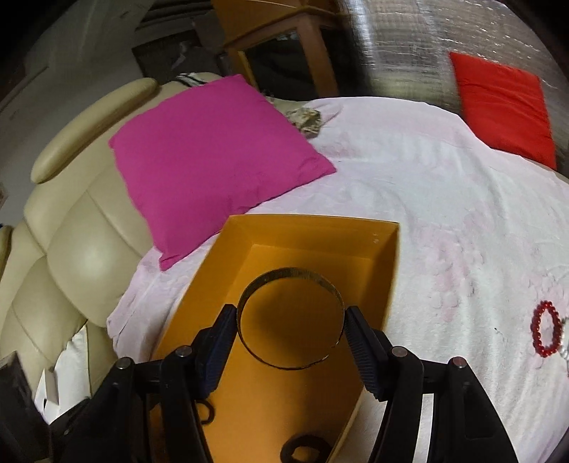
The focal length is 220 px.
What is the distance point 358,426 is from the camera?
0.135 meters

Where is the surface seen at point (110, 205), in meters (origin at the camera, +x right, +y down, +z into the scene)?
(-0.397, -0.101, 0.362)

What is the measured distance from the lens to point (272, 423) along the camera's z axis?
0.515 feet

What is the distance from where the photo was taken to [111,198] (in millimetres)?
364

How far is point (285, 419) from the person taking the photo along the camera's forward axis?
0.156 meters

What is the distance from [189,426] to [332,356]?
0.533ft

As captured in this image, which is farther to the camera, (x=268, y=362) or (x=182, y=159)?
(x=182, y=159)

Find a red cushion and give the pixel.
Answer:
[505,107]

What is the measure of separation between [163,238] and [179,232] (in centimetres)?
3.6

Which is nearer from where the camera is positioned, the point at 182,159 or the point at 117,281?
the point at 182,159

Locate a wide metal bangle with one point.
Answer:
(291, 278)

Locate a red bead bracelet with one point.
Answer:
[546,333]

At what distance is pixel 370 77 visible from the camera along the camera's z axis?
65.5 cm

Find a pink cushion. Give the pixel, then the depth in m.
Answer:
(210, 157), 0.345 m

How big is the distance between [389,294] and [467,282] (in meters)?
0.129

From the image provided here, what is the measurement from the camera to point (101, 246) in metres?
0.350

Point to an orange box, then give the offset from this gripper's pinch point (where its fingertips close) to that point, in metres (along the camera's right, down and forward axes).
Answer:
[306, 228], offset (0.019, -0.060, 0.103)

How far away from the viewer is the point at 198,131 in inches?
13.56

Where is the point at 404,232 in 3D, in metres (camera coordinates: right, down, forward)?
(0.150, -0.024, 0.252)

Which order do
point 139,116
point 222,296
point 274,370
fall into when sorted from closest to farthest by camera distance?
point 274,370 < point 222,296 < point 139,116

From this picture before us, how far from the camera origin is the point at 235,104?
372 mm

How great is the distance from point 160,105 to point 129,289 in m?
0.408
